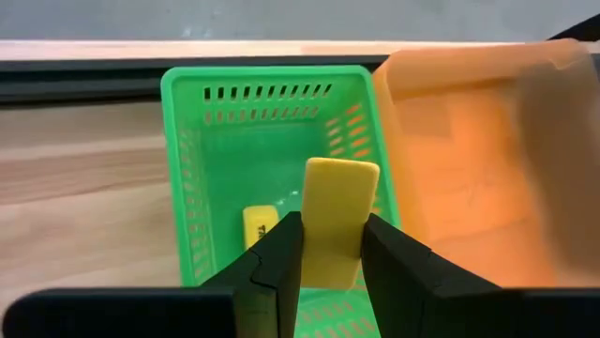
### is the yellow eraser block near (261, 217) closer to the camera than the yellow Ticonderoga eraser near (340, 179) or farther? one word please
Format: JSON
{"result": "farther"}

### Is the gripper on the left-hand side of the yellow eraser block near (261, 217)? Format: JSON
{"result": false}

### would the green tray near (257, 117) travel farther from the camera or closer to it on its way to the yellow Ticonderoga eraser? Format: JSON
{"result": "closer"}

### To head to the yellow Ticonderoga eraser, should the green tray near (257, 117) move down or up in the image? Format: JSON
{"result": "down"}

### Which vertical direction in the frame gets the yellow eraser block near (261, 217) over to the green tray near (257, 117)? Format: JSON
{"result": "up"}

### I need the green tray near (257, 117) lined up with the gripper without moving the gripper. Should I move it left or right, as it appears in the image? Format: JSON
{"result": "right"}

